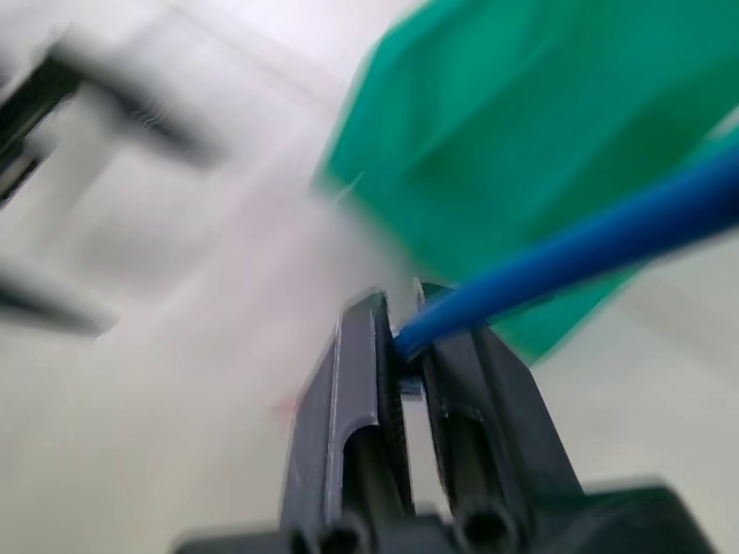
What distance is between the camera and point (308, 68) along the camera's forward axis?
250 millimetres

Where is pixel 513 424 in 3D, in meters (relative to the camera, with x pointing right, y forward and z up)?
(0.020, 0.062, -0.020)

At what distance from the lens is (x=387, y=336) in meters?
0.08

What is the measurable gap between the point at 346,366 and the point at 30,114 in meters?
0.19

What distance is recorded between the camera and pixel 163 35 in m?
0.25

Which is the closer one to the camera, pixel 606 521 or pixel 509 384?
pixel 606 521

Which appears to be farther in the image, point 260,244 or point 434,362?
point 260,244

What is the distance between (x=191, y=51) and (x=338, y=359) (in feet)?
0.78

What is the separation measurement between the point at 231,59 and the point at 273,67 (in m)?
0.02

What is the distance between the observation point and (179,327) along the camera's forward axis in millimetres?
198

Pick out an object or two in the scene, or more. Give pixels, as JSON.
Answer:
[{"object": "blue cable", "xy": [576, 247]}, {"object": "bin", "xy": [544, 139]}]

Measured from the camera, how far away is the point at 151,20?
25.3 cm

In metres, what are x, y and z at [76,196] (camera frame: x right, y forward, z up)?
(-0.136, 0.214, 0.038)

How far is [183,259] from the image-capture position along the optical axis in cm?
20.8

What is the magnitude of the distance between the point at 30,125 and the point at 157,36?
0.10 metres

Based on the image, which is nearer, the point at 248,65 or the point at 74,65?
the point at 74,65

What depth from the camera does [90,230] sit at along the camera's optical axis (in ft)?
0.69

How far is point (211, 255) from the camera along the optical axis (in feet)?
0.69
